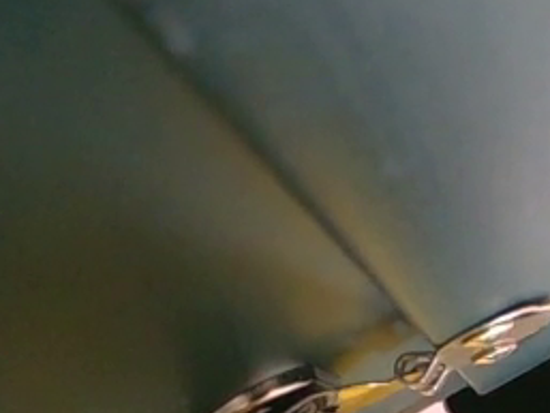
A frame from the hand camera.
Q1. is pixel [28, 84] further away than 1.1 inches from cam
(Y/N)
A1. Y.

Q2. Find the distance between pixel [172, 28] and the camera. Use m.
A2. 0.045

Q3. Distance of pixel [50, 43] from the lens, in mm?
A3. 42

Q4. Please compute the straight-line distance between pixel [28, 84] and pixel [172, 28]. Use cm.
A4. 0.8

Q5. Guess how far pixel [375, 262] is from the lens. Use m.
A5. 0.076

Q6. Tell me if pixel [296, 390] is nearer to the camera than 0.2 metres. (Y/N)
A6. Y.

